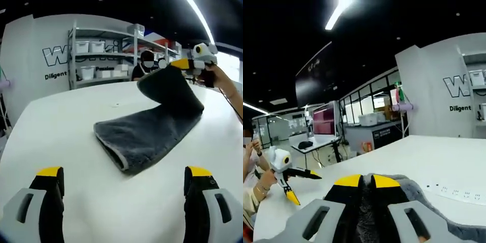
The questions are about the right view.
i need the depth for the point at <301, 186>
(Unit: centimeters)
34.4 centimeters

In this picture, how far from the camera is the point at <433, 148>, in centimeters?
54.2 centimeters

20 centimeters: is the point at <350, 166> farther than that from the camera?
yes

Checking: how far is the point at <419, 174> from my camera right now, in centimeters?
33.8 centimeters

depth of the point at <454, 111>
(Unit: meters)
1.705 meters

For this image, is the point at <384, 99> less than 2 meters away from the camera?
no

